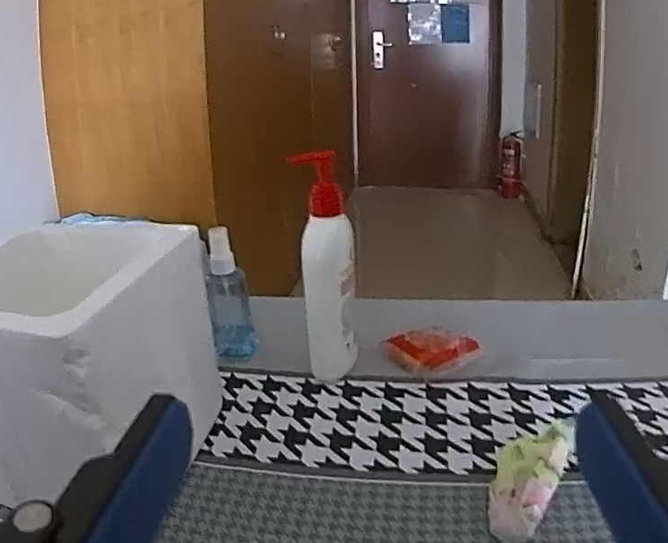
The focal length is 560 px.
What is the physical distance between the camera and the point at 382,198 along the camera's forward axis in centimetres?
376.9

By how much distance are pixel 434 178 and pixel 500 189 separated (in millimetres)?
496

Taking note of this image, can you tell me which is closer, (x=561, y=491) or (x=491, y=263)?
(x=561, y=491)

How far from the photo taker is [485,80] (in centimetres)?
360.8

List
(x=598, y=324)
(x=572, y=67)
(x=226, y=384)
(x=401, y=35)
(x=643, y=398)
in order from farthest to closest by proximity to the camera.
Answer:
(x=401, y=35)
(x=572, y=67)
(x=598, y=324)
(x=226, y=384)
(x=643, y=398)

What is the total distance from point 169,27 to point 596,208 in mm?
1644

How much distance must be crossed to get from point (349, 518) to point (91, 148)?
5.099 feet

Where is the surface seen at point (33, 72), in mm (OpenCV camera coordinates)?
(-950, -602, 1474)

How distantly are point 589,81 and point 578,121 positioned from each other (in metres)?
0.221

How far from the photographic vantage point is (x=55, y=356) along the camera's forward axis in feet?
0.848

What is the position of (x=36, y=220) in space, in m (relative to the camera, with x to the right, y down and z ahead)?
(-0.947, -0.151, 1.580)

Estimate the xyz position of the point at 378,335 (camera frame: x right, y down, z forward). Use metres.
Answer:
(0.045, 0.066, 0.564)

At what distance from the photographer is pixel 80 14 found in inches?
55.84

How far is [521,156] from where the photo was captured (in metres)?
3.599

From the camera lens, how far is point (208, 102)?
4.865 ft

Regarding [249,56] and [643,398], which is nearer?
[643,398]

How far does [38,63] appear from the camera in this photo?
1484mm

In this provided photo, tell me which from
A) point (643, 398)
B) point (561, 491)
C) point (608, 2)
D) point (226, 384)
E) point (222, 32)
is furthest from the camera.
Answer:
point (608, 2)

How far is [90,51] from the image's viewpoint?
1459mm

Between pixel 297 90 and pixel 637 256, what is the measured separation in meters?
1.582

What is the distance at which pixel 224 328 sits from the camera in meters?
0.525

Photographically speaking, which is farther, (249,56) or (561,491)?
(249,56)

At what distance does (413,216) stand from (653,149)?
6.671 ft
